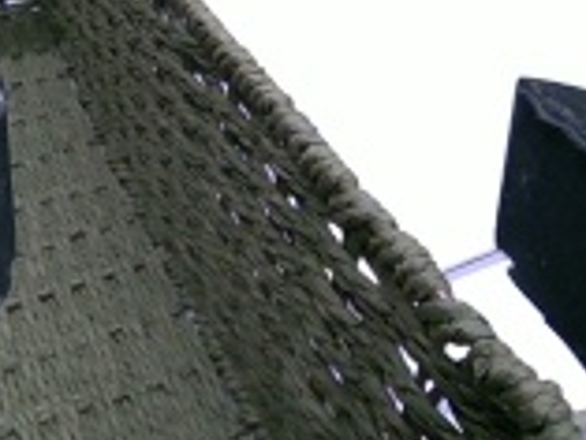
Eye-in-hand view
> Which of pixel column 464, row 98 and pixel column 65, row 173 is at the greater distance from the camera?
Pixel column 464, row 98
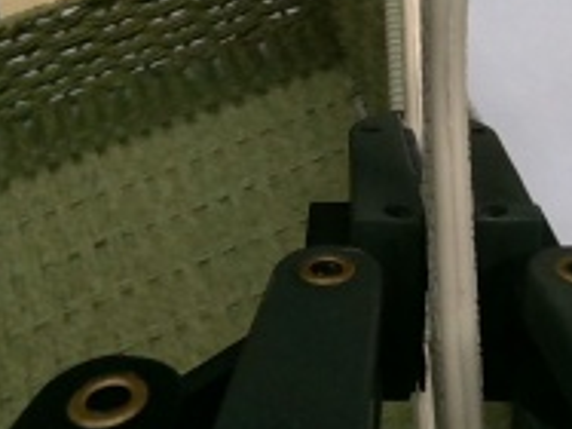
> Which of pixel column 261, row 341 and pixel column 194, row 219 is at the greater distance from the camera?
Pixel column 194, row 219
